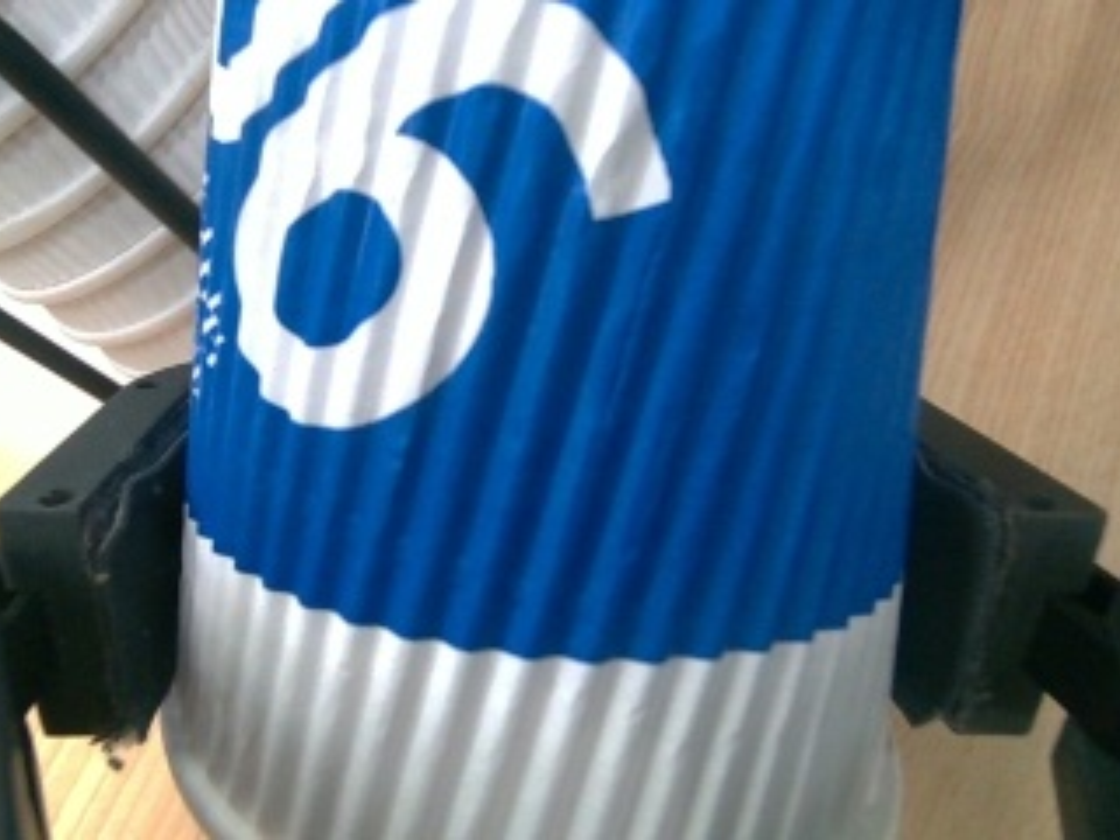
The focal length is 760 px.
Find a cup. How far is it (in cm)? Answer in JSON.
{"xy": [561, 435], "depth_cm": 5.5}
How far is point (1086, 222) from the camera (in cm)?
13.9
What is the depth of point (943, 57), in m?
0.06
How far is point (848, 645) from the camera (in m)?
0.06
